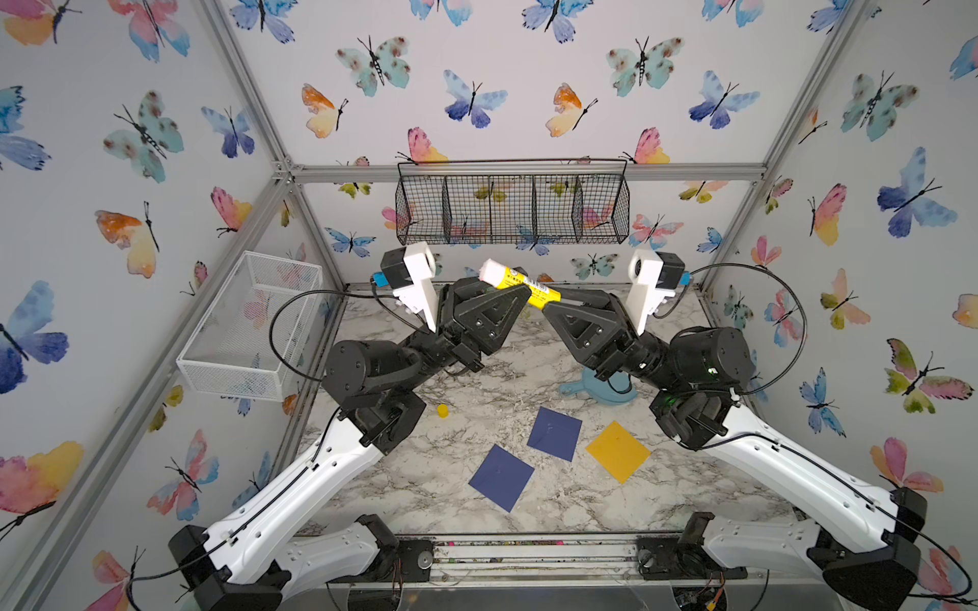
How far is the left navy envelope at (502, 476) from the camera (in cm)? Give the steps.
Endpoints: (488, 497), (516, 456)
Physical size ≈ 10.8 cm
Size in pixels = √((516 − 488)² + (497 − 456)²) = 50 px
Focal length ≈ 380 px
Depth = focal length × physical size / size in pixels = 380 × 10.8 / 50 = 82.1 cm
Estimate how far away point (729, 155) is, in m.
0.94
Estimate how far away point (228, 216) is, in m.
0.80
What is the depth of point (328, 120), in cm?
87.8
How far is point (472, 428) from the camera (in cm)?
93.5
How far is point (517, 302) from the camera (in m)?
0.41
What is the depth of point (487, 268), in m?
0.39
